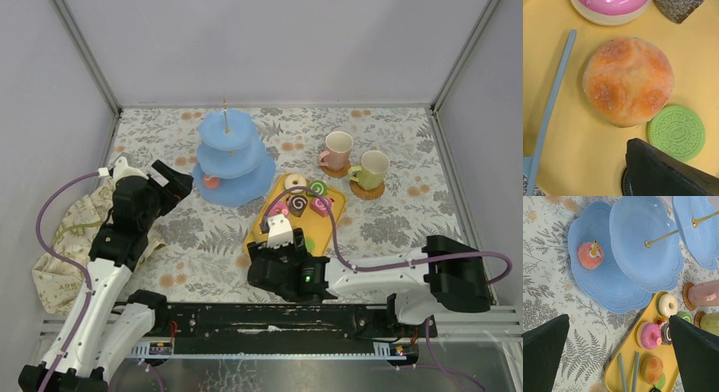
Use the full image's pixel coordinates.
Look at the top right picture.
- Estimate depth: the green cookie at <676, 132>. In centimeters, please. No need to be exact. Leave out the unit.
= 25
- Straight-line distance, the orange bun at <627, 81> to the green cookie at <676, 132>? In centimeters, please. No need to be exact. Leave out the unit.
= 6
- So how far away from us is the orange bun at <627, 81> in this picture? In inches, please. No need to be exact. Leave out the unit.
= 9
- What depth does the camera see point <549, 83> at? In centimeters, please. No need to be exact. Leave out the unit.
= 24
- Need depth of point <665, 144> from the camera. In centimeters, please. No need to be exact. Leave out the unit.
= 25
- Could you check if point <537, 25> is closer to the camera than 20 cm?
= no
